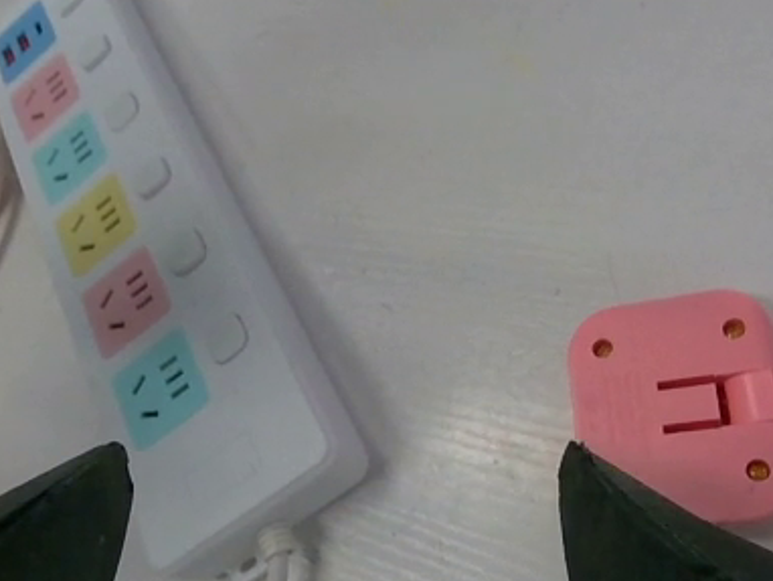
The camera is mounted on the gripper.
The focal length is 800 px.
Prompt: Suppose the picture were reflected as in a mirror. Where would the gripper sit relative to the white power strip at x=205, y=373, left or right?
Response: Left.

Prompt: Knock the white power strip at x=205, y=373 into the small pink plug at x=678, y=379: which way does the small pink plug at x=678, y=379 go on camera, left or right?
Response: Right.

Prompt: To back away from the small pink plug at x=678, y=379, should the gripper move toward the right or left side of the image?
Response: Left.

